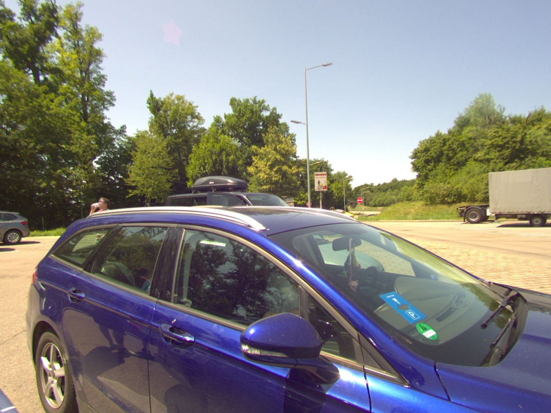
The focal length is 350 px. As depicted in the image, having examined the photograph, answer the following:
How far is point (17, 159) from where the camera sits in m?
25.5

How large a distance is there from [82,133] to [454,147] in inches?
1707

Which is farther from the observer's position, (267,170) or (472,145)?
(472,145)

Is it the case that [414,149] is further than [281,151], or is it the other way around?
[414,149]

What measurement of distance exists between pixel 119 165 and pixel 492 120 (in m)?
43.8

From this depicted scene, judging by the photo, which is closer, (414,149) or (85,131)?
(85,131)

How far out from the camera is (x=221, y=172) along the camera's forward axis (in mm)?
34602

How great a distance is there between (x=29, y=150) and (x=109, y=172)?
1328 cm

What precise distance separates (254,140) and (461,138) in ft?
121

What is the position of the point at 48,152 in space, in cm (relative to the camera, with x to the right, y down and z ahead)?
(-1668, -387, 2464)

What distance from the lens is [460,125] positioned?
51123mm

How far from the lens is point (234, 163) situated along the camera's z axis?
3662 cm

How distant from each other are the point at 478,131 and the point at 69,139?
46138 mm

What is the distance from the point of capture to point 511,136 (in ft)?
119

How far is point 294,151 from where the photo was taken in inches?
956

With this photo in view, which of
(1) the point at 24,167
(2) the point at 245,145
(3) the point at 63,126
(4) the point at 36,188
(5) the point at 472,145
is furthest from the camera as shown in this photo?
(2) the point at 245,145

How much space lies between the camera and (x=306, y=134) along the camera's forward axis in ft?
89.6

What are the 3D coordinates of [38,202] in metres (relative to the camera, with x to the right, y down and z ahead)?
(-18.98, -0.34, 26.83)

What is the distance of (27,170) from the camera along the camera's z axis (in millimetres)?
25899

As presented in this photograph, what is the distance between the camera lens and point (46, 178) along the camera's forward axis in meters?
24.0

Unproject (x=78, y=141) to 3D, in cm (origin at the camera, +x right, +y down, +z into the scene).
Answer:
(-1432, -457, 2449)

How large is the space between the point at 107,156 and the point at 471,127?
44.2 m

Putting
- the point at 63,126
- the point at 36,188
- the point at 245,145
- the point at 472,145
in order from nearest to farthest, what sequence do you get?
1. the point at 36,188
2. the point at 63,126
3. the point at 472,145
4. the point at 245,145
